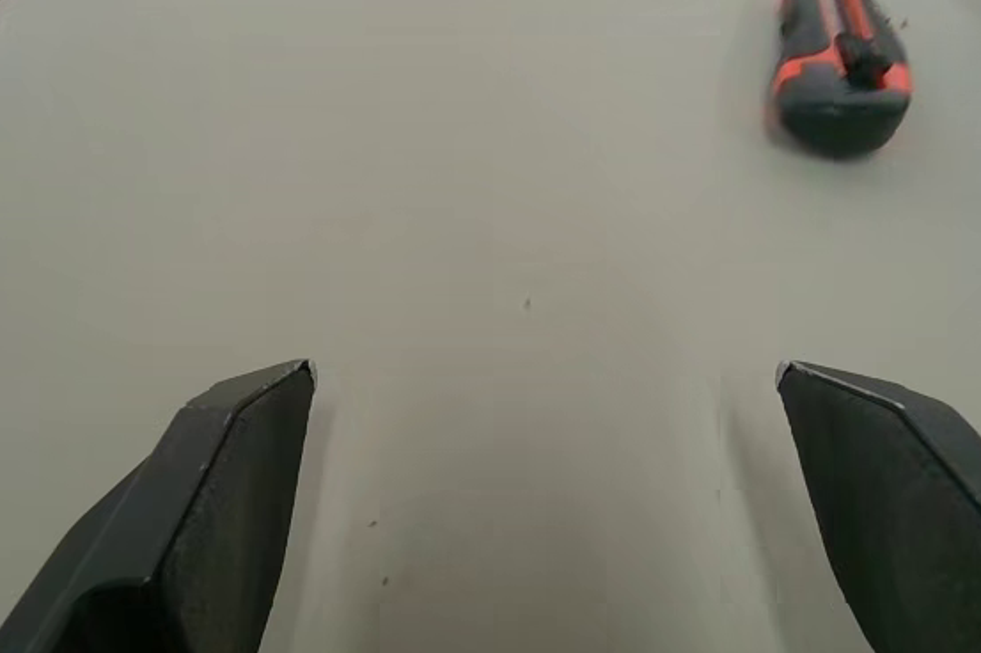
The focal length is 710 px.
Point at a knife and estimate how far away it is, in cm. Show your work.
Pixel: (834, 82)
Opposite edges: (779, 57), (909, 72)
Apparent size = sqrt((909 - 779)^2 + (72 - 57)^2) = 131 px
Actual size ≈ 3.6 cm
Depth = focal length * actual size / apparent size = 710 * 3.6 / 131 = 19.5 cm
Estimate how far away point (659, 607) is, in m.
0.103
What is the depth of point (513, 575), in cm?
10.6
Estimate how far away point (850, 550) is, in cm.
8.3
